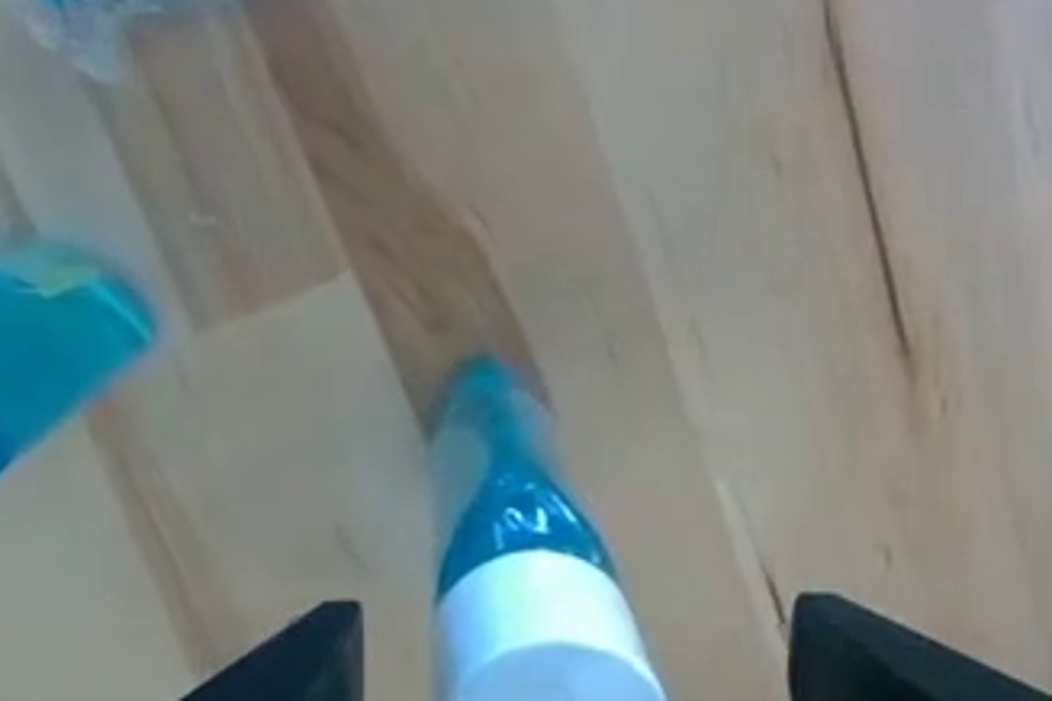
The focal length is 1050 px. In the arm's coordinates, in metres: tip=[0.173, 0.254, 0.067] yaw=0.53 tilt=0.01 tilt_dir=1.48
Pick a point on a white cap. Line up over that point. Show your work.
White cap: pixel (535, 667)
Where the gripper would land: (600, 650)
Error right in the image ≈ -0.008 m
Error up in the image ≈ 0.007 m
Image right, in the arm's axes = (cos(yaw), sin(yaw)) = (cos(0.53), sin(0.53)) = (0.863, 0.506)
Image up, in the arm's axes = (-sin(yaw), cos(yaw)) = (-0.506, 0.863)
Move = error right * image right + error up * image up = -0.008 * (0.863, 0.506) + 0.007 * (-0.506, 0.863) = (-0.010, 0.002) m
Target = tip + move = (0.173, 0.254) + (-0.010, 0.002) = (0.163, 0.256) m
Length of the move = sqrt((-0.010)^2 + 0.002^2) = 0.010 m
Already lined up (within 0.02 m)? 0.010 < 0.02, so yes
